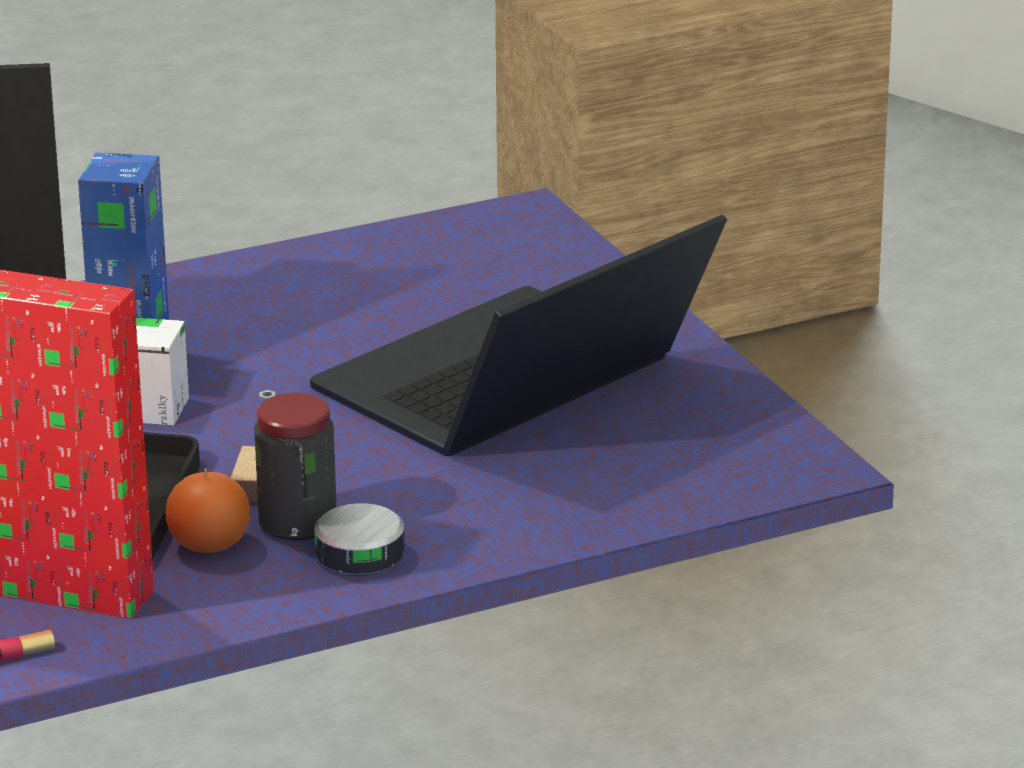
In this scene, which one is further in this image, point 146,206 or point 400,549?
point 146,206

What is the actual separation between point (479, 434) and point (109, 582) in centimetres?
46.6

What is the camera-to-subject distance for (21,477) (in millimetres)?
3056

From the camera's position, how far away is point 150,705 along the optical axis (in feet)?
13.74

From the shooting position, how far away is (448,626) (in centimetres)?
434.7

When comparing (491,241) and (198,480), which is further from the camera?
(491,241)

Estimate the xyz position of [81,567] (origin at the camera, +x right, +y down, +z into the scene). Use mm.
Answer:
(-396, 169, 3080)

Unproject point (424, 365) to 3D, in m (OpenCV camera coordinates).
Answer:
(-0.092, -0.019, 3.511)

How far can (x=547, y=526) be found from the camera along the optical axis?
3234 millimetres

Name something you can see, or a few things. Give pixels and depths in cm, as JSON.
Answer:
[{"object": "battery", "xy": [26, 645], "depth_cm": 302.4}, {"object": "jar", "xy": [294, 464], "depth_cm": 316.9}]

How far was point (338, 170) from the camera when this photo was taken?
5644mm

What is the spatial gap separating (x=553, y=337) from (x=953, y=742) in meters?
1.04

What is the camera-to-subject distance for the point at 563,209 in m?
3.89

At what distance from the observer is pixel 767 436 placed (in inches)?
133.56

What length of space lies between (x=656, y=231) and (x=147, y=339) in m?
1.65

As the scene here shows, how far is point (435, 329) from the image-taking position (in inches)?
141.18

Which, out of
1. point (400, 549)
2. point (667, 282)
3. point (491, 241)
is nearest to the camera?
point (400, 549)

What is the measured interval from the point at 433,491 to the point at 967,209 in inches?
93.27
